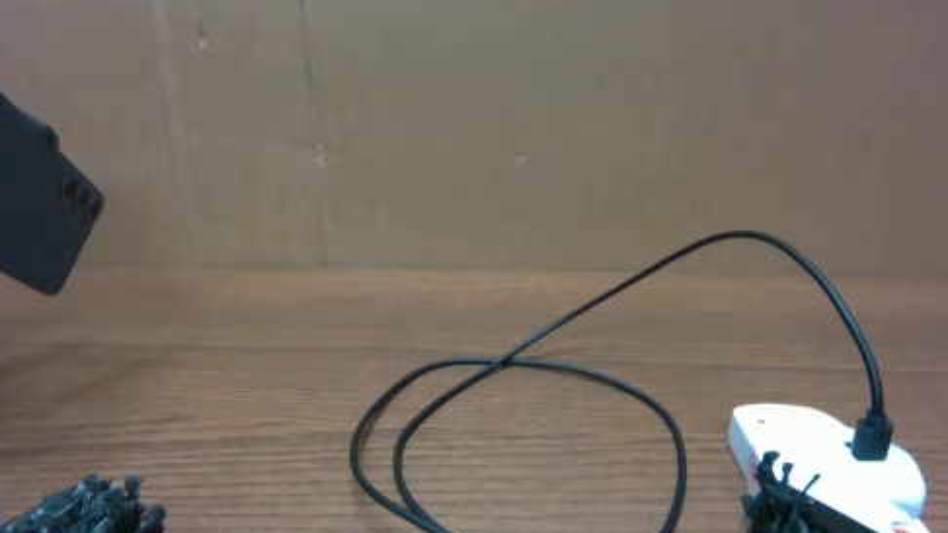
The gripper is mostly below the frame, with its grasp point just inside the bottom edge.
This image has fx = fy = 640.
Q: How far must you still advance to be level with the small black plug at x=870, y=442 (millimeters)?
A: 160 millimeters
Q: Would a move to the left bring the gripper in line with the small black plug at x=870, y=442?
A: no
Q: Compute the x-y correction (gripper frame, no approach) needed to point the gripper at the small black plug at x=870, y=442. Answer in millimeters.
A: right by 193 millimeters, then down by 114 millimeters
